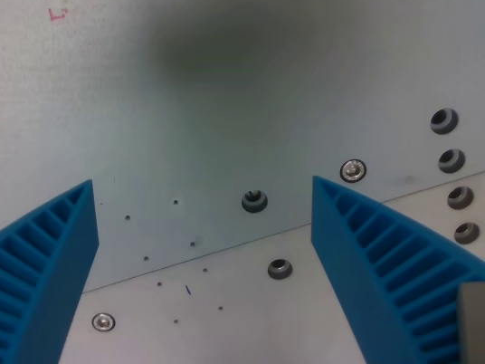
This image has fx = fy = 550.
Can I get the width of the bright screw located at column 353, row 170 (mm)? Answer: ~16 mm
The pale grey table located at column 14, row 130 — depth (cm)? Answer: ~34.9 cm
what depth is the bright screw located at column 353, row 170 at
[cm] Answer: ~36.0 cm
